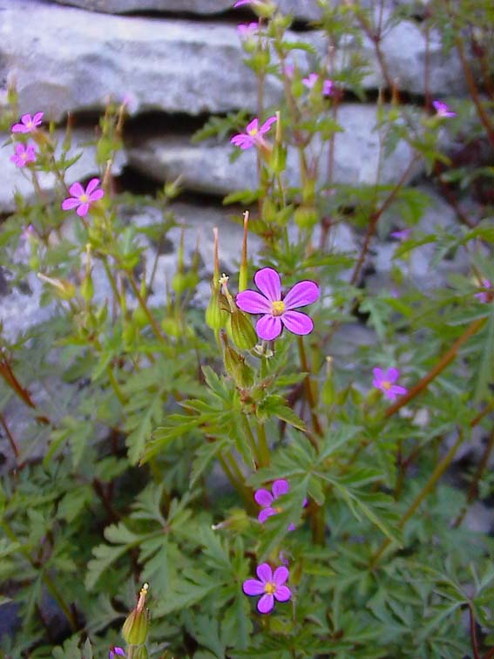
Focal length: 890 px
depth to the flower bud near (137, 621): 15.3cm.
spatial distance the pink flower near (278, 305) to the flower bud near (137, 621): 6.0cm.
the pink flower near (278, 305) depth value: 15.5cm.
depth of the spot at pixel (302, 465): 17.6cm.
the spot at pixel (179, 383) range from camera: 20.8cm.
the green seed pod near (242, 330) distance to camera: 15.5cm.
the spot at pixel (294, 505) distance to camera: 16.6cm.
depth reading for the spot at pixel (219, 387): 16.5cm.
